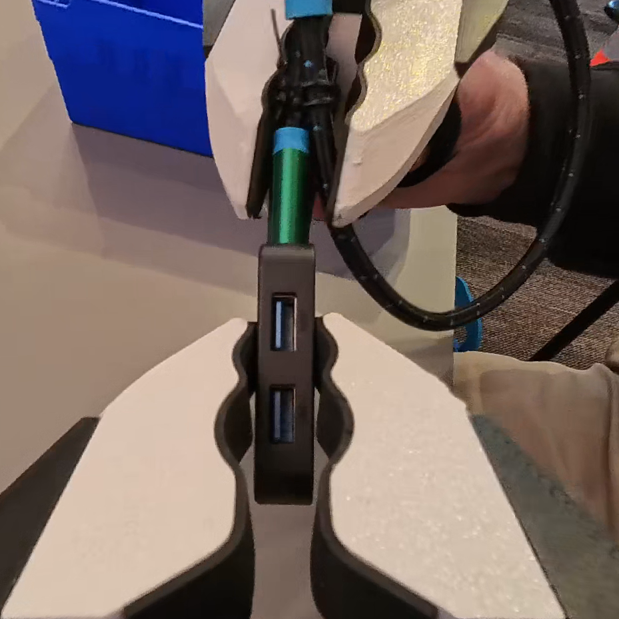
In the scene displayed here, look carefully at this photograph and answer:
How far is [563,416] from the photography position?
37.3 centimetres

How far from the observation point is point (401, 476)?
8.0 cm

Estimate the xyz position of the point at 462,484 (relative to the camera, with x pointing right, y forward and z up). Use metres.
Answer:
(0.023, 0.079, -0.027)

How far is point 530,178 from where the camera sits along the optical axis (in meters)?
0.283

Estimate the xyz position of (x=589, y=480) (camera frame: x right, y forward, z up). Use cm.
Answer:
(17.5, 33.5, -11.0)

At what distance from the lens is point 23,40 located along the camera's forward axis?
19.34 inches

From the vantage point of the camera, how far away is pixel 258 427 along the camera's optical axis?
0.381 ft

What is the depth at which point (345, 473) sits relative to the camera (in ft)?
0.263

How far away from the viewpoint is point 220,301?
1.167 ft

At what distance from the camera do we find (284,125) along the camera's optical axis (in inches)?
5.60

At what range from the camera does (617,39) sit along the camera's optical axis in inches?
55.69

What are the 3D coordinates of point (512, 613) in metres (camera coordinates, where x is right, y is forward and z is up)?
(0.024, 0.061, -0.036)
